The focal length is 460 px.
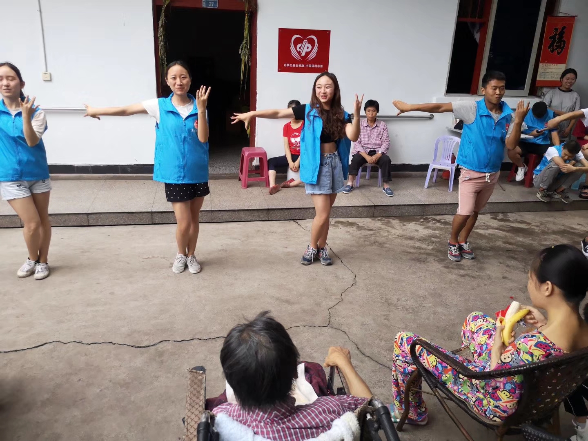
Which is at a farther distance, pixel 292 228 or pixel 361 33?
pixel 361 33

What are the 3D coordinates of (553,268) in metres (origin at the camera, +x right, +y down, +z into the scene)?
(0.91, 0.17, 1.63)

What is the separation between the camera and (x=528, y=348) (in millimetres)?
1572

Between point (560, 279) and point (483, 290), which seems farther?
point (483, 290)

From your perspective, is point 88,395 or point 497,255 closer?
point 88,395

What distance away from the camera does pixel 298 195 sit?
17.6 feet

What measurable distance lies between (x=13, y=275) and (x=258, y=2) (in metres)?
3.94

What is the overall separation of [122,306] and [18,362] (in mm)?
725

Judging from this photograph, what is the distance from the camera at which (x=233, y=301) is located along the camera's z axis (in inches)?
128

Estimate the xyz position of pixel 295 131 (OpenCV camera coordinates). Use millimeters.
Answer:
(12, -1045, 5414)

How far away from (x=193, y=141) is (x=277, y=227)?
5.57 feet

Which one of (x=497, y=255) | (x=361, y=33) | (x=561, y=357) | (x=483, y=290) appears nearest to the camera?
(x=561, y=357)

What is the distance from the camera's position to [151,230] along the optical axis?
4.51 meters

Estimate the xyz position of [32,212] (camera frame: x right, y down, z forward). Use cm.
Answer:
(-185, -6, 327)

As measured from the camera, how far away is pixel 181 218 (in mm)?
3465

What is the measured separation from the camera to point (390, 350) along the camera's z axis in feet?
9.08

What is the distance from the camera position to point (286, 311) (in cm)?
315

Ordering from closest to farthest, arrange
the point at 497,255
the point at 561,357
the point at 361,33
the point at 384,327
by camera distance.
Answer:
1. the point at 561,357
2. the point at 384,327
3. the point at 497,255
4. the point at 361,33

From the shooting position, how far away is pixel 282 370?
1232 mm

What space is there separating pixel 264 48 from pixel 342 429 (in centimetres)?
511

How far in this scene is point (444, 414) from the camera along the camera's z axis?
2301 mm

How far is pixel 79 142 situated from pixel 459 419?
5.04m

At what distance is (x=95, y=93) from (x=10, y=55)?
3.03ft
